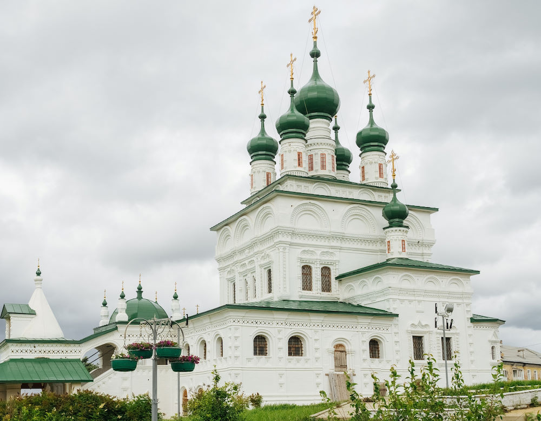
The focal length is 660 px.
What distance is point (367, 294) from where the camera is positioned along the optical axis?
85.4 ft

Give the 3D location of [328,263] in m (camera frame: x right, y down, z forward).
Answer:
(2.38, 2.18, 27.34)

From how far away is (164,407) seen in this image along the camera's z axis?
2594cm

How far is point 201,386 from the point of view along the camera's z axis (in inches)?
948

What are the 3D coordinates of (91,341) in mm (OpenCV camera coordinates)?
(-7516, 5498, 27781)

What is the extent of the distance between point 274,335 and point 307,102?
42.6ft

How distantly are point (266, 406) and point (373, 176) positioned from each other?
14268mm

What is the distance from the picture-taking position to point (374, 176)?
104 feet

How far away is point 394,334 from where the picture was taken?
2472 centimetres

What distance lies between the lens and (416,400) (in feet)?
26.8

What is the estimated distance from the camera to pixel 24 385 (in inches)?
792

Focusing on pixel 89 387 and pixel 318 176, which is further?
pixel 318 176

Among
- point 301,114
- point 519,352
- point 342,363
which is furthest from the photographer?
point 519,352

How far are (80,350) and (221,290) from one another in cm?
1113

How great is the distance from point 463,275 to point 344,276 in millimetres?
4719

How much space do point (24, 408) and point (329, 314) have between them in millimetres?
12910

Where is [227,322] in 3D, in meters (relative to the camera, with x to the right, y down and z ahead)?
(-1.47, 3.83, 22.59)

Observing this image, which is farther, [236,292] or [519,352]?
[519,352]

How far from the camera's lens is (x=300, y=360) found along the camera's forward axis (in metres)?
23.0

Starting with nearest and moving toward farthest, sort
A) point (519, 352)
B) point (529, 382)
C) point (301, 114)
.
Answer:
point (529, 382) → point (301, 114) → point (519, 352)

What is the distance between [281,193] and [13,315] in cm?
1096

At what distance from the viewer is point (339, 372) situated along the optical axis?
77.4ft

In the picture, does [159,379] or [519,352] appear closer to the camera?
[159,379]
